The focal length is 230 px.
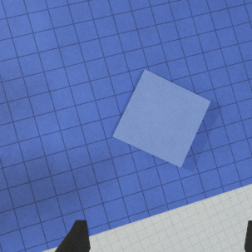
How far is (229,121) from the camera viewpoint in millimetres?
328

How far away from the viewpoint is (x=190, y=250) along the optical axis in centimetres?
32.1

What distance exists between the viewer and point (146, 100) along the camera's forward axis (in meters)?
0.33

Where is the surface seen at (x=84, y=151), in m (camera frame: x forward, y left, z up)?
(0.346, 0.056, -0.037)

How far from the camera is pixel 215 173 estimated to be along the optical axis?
1.065 feet

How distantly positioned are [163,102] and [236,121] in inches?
4.57

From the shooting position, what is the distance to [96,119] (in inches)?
13.68

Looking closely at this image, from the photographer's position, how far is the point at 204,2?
345 millimetres

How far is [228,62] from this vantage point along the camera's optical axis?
334mm

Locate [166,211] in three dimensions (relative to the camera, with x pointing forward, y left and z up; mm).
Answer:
(329, -59, -125)

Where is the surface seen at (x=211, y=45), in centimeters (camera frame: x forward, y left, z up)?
(33.9, -13.1, 12.4)

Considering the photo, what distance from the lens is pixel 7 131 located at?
0.36 meters

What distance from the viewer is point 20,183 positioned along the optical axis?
35.1cm
